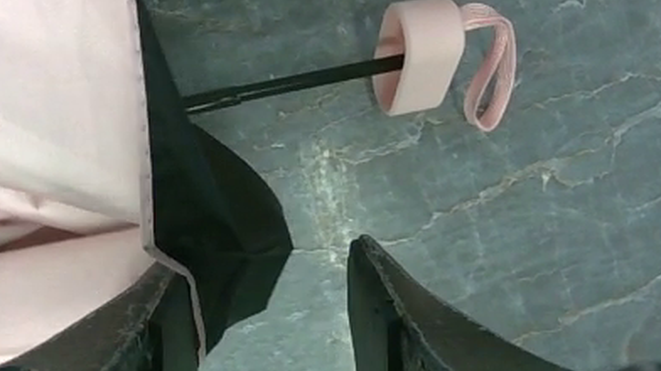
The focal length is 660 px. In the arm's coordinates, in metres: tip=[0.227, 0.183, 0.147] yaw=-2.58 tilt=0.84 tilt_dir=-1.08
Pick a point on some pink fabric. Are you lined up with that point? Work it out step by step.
Pink fabric: at (2, 137)
Where the gripper would land if it went straight down: (254, 200)
Error right in the image ≈ -0.070 m
Error up in the image ≈ 0.026 m
Image right, in the arm's axes = (cos(yaw), sin(yaw)) = (cos(-2.58), sin(-2.58)) = (-0.846, -0.533)
Image up, in the arm's axes = (-sin(yaw), cos(yaw)) = (0.533, -0.846)
Move = error right * image right + error up * image up = -0.070 * (-0.846, -0.533) + 0.026 * (0.533, -0.846) = (0.073, 0.015) m
New position = tip + move = (0.227, 0.183) + (0.073, 0.015) = (0.300, 0.198) m
Length of the move = sqrt(0.073^2 + 0.015^2) = 0.075 m
Lined up (within 0.02 m)? 0.075 >= 0.02, so no
